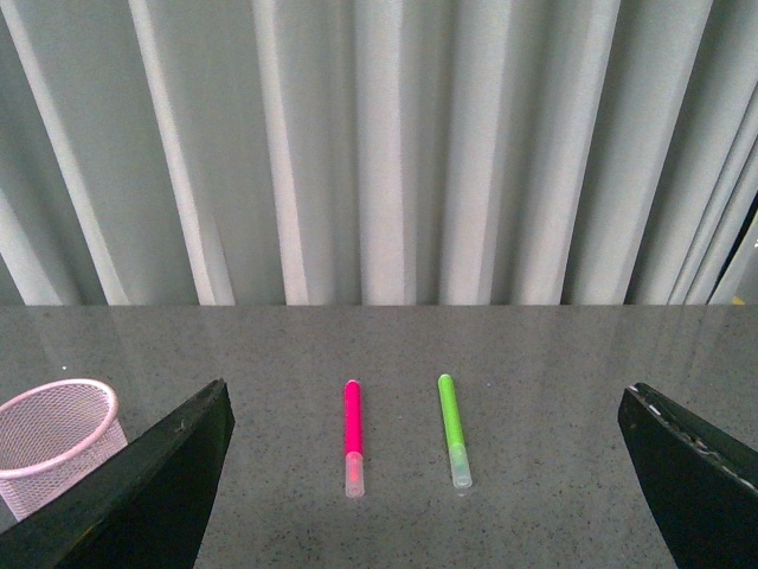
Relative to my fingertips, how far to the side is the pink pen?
left 0.033 metres

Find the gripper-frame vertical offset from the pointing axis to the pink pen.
down 0.263 metres

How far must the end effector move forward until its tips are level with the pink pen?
roughly 0.237 metres

